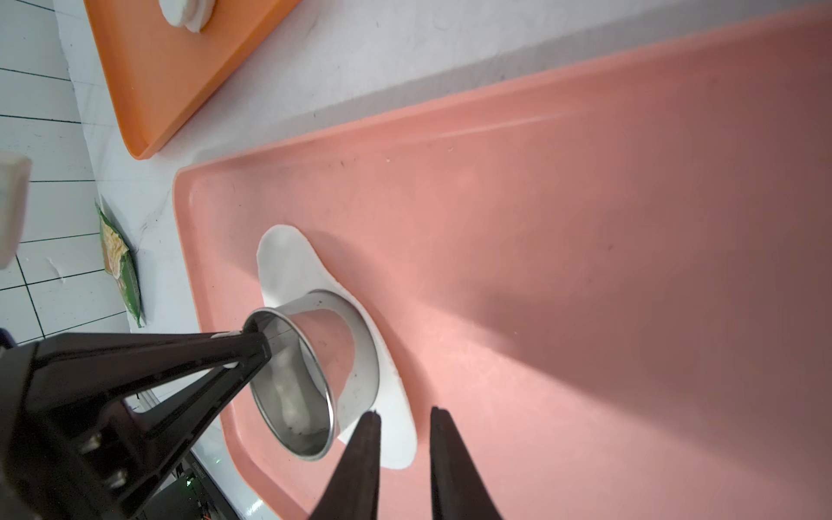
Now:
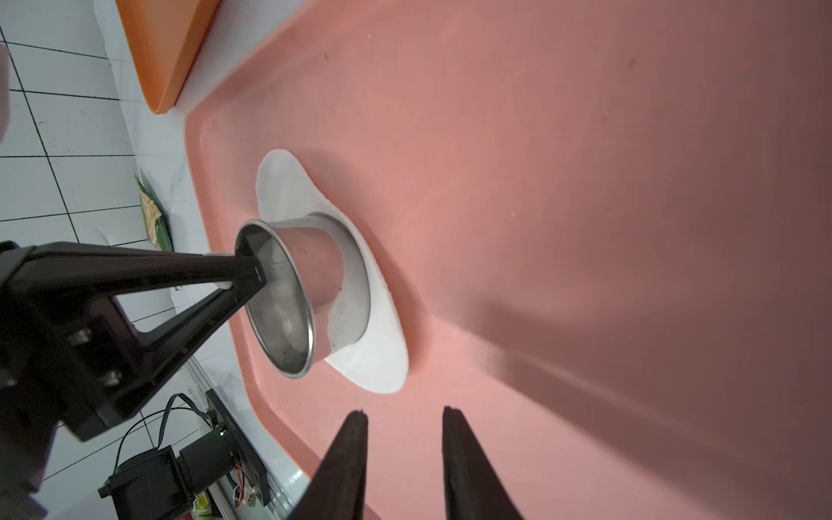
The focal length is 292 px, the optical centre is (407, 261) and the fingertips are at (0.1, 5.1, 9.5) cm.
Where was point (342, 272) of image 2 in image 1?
[354, 356]
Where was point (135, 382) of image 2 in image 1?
[141, 479]
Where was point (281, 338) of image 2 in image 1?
[284, 411]
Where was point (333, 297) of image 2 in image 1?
[345, 381]
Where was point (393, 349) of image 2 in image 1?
[403, 429]
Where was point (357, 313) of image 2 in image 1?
[368, 393]
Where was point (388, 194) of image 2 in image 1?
[400, 291]
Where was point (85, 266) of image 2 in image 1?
[98, 368]
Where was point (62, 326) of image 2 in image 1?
[75, 438]
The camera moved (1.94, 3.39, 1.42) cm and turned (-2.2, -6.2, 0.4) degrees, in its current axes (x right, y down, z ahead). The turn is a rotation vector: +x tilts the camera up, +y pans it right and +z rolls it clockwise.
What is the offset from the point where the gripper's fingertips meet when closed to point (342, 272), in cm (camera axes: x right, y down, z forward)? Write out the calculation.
In image 1: (354, 356)
Lens distortion: small, but non-square pixels can throw off triangulation
Depth: about 13.0 cm
Right of the camera = (x - centre x) * depth / focal length = (342 - 407) * 13.0 / 292 = -2.9 cm
Down from the camera = (y - centre y) * depth / focal length = (272 - 261) * 13.0 / 292 = 0.5 cm
Offset = (right, down, depth) - fingertips = (-2.9, 0.5, 13.0) - (0.1, 5.1, 9.5) = (-3.0, -4.6, 3.5) cm
Between the fingers? no
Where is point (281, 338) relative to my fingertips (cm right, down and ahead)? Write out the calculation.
In image 1: (284, 411)
Lens distortion: small
With the camera's turn undone = (284, 411) rotated by (2.2, 6.2, -0.4) degrees = (323, 393)
Shift in y = 393 - 338 = 55 px
Pixels from centre = 393 - 261 = 132 px
Depth = (focal length * move down - pixels from centre * move ahead) / shift = (292 * 3.39 - 132 * 1.42) / 55 = (989.88 - 187.44) / 55 = 802.44 / 55 = 14.6 cm
Right of the camera: about -6.3 cm
Down from the camera: about 3.6 cm
Offset = (right, down, depth) - fingertips = (-6.3, 3.6, 14.6) - (0.1, 5.1, 9.5) = (-6.4, -1.5, 5.1) cm
Between the fingers? no
